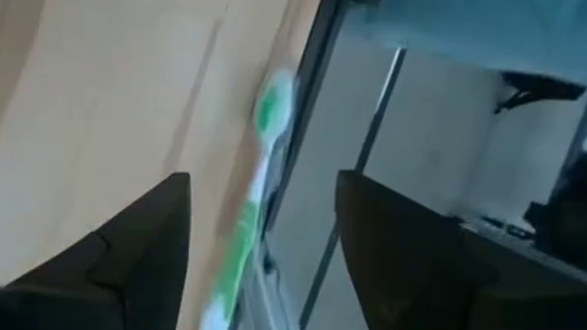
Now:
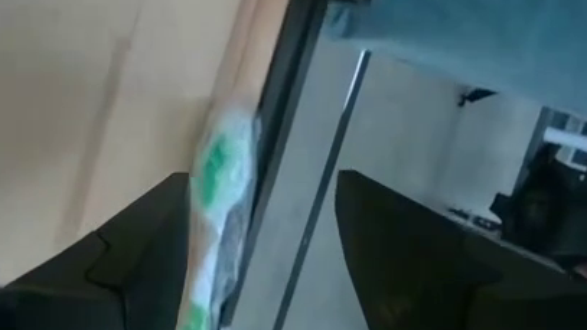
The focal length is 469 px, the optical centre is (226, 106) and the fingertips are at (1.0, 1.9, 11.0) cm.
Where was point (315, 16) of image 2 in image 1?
[338, 13]
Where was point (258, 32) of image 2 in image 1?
[299, 21]
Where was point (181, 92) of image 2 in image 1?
[248, 59]
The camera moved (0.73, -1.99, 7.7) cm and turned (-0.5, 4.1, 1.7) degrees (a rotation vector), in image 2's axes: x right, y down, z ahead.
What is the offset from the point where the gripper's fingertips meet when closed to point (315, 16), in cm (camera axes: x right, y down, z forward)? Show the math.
Match in image 1: (338, 13)
Lens distortion: small
With the camera's turn undone = (338, 13) rotated by (0.5, -4.1, -1.7) degrees = (300, 7)
Disparity in x = 300 − 315 = -15 px
Pixels from centre = 300 − 226 = 74 px
Depth = (focal length × move right − pixels from centre × move ahead) ÷ disparity = (469 × 0.73 − 74 × 7.7) ÷ (-15) = (342.37 − 569.8) ÷ (-15) = -227.43 ÷ (-15) = 15.2 cm
Right of the camera = (x − centre x) × depth ÷ focal length = (315 − 226) × 15.2 ÷ 469 = 2.9 cm
Down from the camera = (y − centre y) × depth ÷ focal length = (16 − 106) × 15.2 ÷ 469 = -2.9 cm
Offset = (right, down, depth) − fingertips = (2.9, -2.9, 15.2) − (1.0, 1.9, 11.0) = (1.9, -4.8, 4.2) cm
Would the fingertips close on that exact spot? no
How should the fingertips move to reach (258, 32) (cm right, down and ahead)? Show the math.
Match in image 1: (299, 21)
Lens distortion: small
With the camera's turn undone = (299, 21) rotated by (0.5, -4.1, -1.7) degrees = (262, 16)
Disparity in y = 16 − 32 = -16 px
Pixels from centre = 16 − 106 = -90 px
Depth = (focal length × move down − pixels from centre × move ahead) ÷ disparity = (469 × (-1.99) − (-90) × 7.7) ÷ (-16) = (-933.31 − (-693)) ÷ (-16) = -240.31 ÷ (-16) = 15.0 cm
Right of the camera = (x − centre x) × depth ÷ focal length = (258 − 226) × 15.0 ÷ 469 = 1.0 cm
Down from the camera = (y − centre y) × depth ÷ focal length = (32 − 106) × 15.0 ÷ 469 = -2.4 cm
Offset = (right, down, depth) − fingertips = (1.0, -2.4, 15.0) − (1.0, 1.9, 11.0) = (0.0, -4.3, 4.0) cm
Would the fingertips close on that exact spot? no
